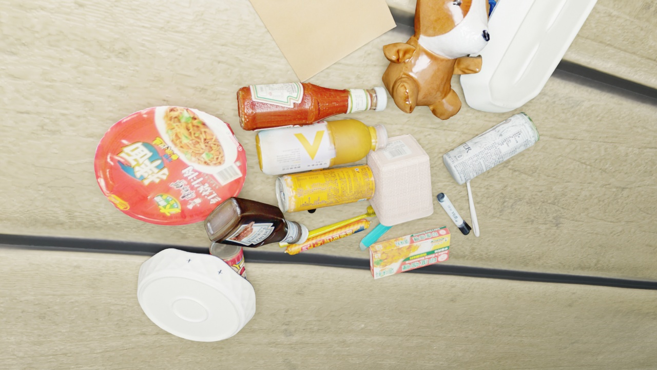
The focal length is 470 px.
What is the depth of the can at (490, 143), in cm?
77.5
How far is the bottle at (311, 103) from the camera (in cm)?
64.8
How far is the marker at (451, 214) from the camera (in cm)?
88.3
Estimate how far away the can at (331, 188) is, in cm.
72.2
